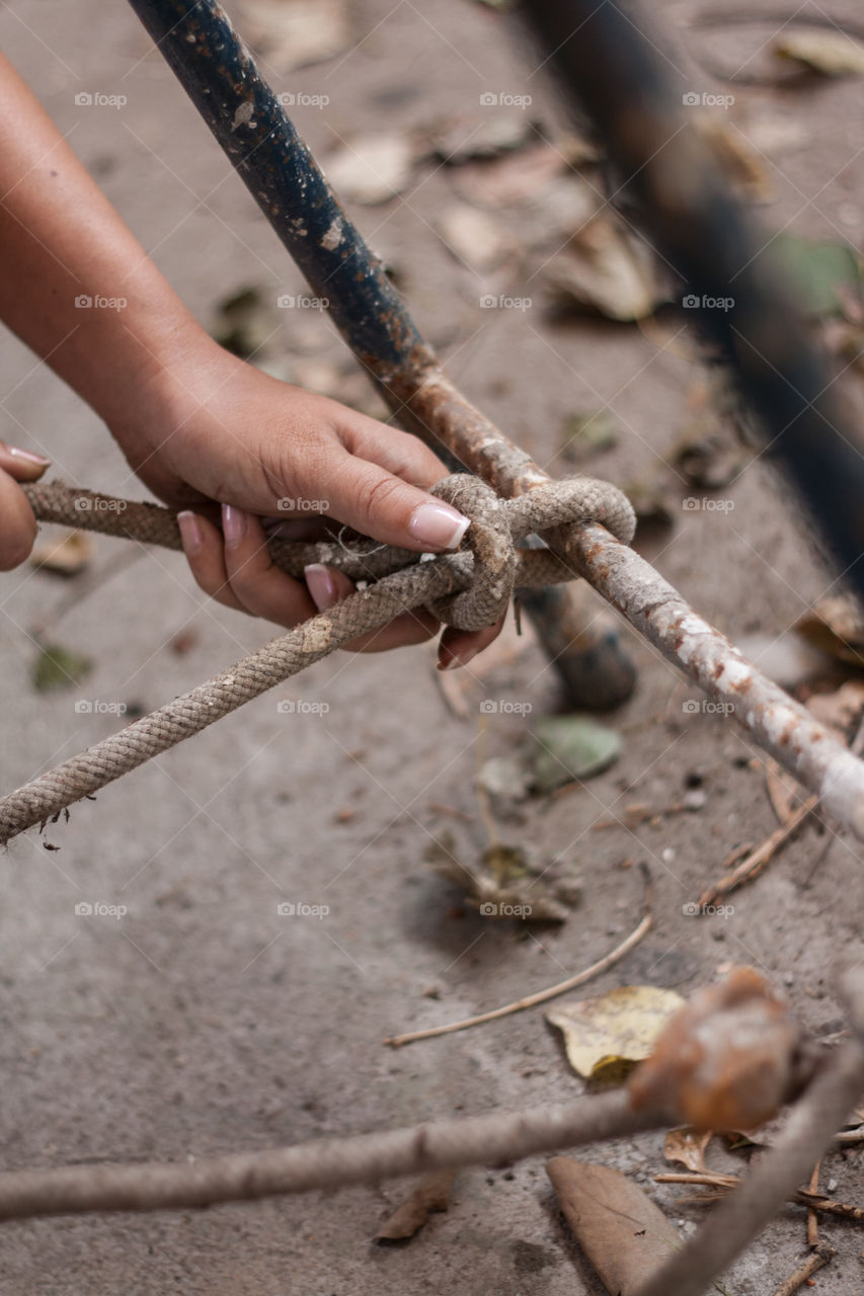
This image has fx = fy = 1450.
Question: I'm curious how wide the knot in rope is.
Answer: 5.2 cm.

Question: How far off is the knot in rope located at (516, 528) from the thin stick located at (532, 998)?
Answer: 22.2 cm.

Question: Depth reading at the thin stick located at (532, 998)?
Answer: 64.8 cm.

